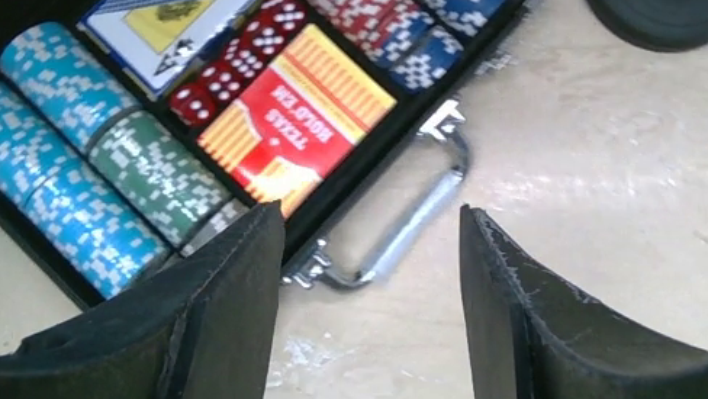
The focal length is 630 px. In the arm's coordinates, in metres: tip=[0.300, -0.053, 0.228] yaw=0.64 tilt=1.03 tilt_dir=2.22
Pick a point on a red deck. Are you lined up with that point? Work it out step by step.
Red deck: pixel (295, 125)
Spot straight below the gripper: (391, 226)
Offset right in the image ≈ -0.053 m
Offset up in the image ≈ 0.054 m
Image right, in the arm's axes = (cos(yaw), sin(yaw)) = (cos(0.64), sin(0.64)) = (0.802, 0.597)
Image up, in the arm's axes = (-sin(yaw), cos(yaw)) = (-0.597, 0.802)
Move = offset right * image right + offset up * image up = -0.053 * (0.802, 0.597) + 0.054 * (-0.597, 0.802) = (-0.075, 0.012) m
New position = tip + move = (0.300, -0.053) + (-0.075, 0.012) = (0.225, -0.041) m
Distance to move = sqrt((-0.075)^2 + 0.012^2) = 0.076 m
Lined up (within 0.02 m)? 0.076 >= 0.02, so no
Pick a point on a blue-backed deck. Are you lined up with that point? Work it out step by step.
Blue-backed deck: pixel (170, 7)
Spot straight below the gripper: (391, 226)
Offset right in the image ≈ -0.125 m
Offset up in the image ≈ 0.120 m
Image right, in the arm's axes = (cos(yaw), sin(yaw)) = (cos(0.64), sin(0.64)) = (0.802, 0.597)
Image up, in the arm's axes = (-sin(yaw), cos(yaw)) = (-0.597, 0.802)
Move = offset right * image right + offset up * image up = -0.125 * (0.802, 0.597) + 0.120 * (-0.597, 0.802) = (-0.172, 0.022) m
New position = tip + move = (0.300, -0.053) + (-0.172, 0.022) = (0.128, -0.031) m
Distance to move = sqrt((-0.172)^2 + 0.022^2) = 0.173 m
Lined up (within 0.02 m)? 0.173 >= 0.02, so no
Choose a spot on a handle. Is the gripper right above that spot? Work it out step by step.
Handle: pixel (414, 209)
Spot straight below the gripper: (391, 226)
Offset right in the image ≈ 0.013 m
Offset up in the image ≈ 0.010 m
Image right, in the arm's axes = (cos(yaw), sin(yaw)) = (cos(0.64), sin(0.64)) = (0.802, 0.597)
Image up, in the arm's axes = (-sin(yaw), cos(yaw)) = (-0.597, 0.802)
Move = offset right * image right + offset up * image up = 0.013 * (0.802, 0.597) + 0.010 * (-0.597, 0.802) = (0.004, 0.016) m
New position = tip + move = (0.300, -0.053) + (0.004, 0.016) = (0.304, -0.037) m
Distance to move = sqrt(0.004^2 + 0.016^2) = 0.016 m
Lined up (within 0.02 m)? 0.016 < 0.02, so yes
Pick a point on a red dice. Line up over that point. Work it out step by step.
Red dice: pixel (243, 58)
Spot straight below the gripper: (391, 226)
Offset right in the image ≈ -0.082 m
Offset up in the image ≈ 0.091 m
Image right, in the arm's axes = (cos(yaw), sin(yaw)) = (cos(0.64), sin(0.64)) = (0.802, 0.597)
Image up, in the arm's axes = (-sin(yaw), cos(yaw)) = (-0.597, 0.802)
Move = offset right * image right + offset up * image up = -0.082 * (0.802, 0.597) + 0.091 * (-0.597, 0.802) = (-0.120, 0.024) m
New position = tip + move = (0.300, -0.053) + (-0.120, 0.024) = (0.180, -0.029) m
Distance to move = sqrt((-0.120)^2 + 0.024^2) = 0.122 m
Lined up before moving (within 0.02 m)? 0.122 >= 0.02, so no
